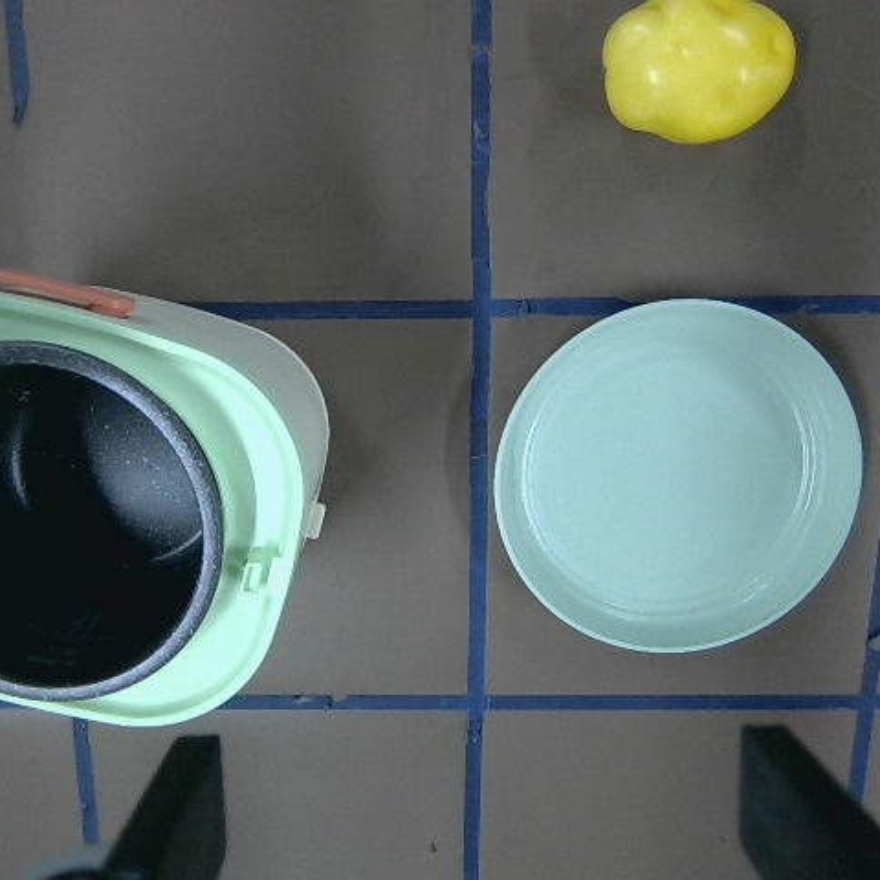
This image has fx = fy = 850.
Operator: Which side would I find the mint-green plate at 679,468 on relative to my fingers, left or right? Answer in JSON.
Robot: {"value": "right"}
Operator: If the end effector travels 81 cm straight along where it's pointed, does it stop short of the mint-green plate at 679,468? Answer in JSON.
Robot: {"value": false}
